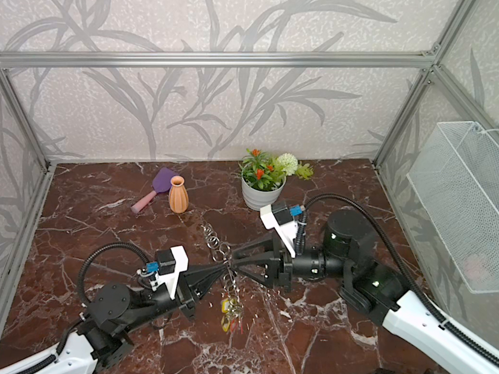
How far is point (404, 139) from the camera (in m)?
1.147
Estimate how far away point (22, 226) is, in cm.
112.3
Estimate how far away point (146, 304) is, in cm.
60.2
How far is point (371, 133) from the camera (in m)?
1.189
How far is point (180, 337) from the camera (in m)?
0.856
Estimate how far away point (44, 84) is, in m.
1.034
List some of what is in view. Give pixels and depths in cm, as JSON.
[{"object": "orange ribbed vase", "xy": [178, 199], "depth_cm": 103.4}, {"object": "white pot artificial plant", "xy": [263, 177], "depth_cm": 98.8}]
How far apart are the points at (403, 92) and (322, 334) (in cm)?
75.2
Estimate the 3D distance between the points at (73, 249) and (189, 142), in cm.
51.2
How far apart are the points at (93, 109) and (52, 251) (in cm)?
44.9
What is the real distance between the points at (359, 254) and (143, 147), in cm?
86.4
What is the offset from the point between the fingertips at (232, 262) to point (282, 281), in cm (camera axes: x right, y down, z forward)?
7.6, 2.2, -4.8
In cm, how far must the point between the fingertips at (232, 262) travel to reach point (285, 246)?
10.1
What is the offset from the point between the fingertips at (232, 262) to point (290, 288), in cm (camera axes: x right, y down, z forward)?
8.9, 3.3, -4.9
